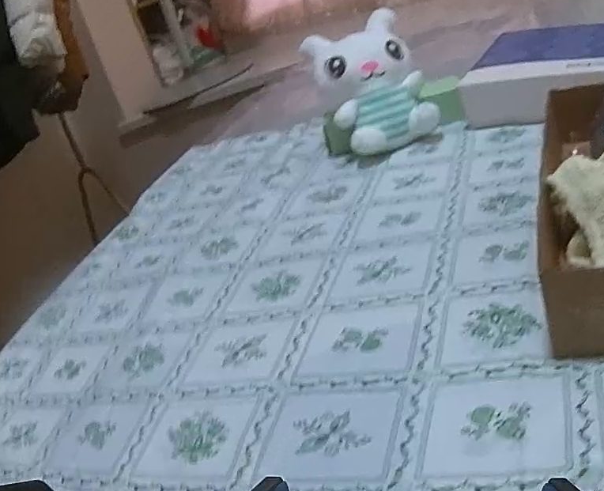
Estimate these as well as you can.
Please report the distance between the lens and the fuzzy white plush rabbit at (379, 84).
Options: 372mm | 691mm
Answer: 691mm
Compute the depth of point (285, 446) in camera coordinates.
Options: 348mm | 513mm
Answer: 348mm
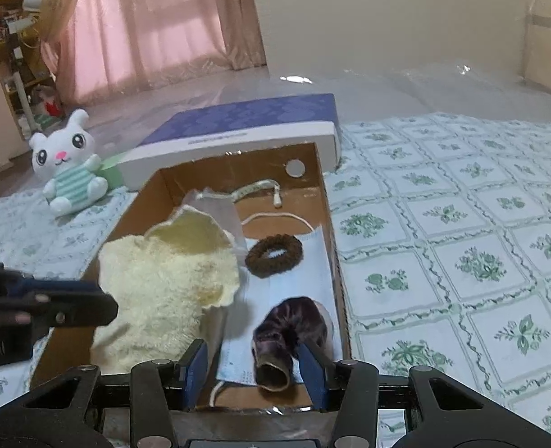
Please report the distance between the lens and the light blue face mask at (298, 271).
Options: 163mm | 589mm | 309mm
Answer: 309mm
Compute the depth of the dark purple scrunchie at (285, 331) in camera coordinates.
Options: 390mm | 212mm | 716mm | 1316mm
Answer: 212mm
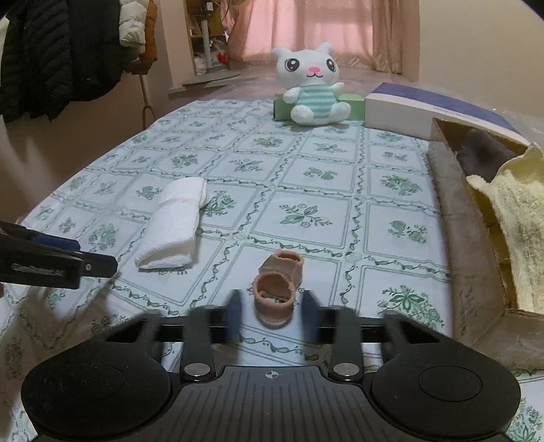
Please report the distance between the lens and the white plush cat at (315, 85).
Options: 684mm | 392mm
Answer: 392mm
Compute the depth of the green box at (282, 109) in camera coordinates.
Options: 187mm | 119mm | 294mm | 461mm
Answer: 461mm
